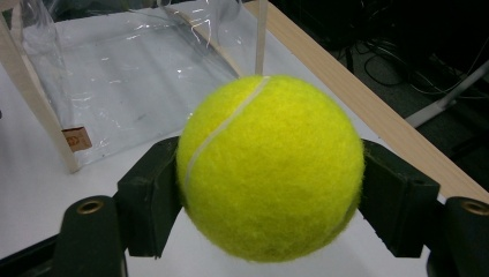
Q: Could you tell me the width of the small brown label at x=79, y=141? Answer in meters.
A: I'd say 0.018 meters.
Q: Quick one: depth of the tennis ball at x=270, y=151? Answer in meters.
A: Its depth is about 0.067 meters.
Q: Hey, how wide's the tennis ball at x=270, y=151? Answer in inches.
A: It measures about 2.3 inches.
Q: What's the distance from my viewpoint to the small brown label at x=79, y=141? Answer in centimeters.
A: Its depth is about 23.6 centimeters.
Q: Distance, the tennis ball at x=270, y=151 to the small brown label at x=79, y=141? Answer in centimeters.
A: Around 23.5 centimeters.
